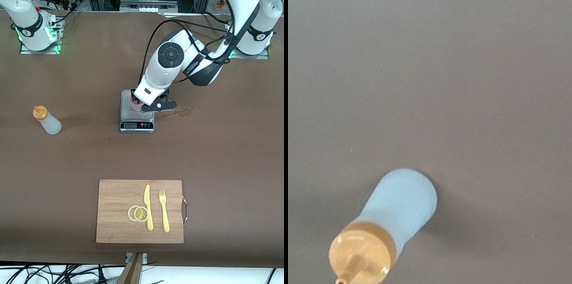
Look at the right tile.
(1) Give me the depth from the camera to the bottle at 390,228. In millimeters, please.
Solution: 420 mm.
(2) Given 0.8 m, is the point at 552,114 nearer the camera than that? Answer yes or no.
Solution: Yes.
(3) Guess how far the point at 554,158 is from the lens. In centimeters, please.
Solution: 50.9 cm.
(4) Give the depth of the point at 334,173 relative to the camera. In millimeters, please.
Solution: 566 mm.
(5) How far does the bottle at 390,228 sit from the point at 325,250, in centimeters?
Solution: 20.4 cm.
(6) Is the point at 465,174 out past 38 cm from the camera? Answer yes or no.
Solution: Yes.
